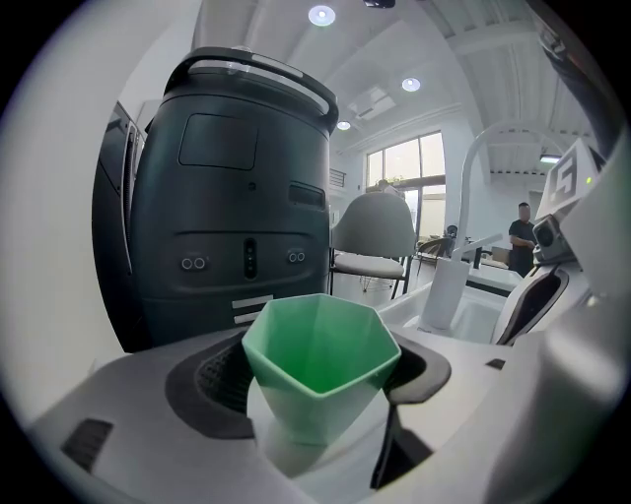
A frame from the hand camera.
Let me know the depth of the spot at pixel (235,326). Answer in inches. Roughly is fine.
12 inches
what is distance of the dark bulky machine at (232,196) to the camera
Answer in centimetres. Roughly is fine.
26 centimetres
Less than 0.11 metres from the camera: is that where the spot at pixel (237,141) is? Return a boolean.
false
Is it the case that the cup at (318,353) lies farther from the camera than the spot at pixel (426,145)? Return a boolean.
false
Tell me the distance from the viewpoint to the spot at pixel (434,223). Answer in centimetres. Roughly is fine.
398 centimetres
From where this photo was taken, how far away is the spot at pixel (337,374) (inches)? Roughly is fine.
4 inches
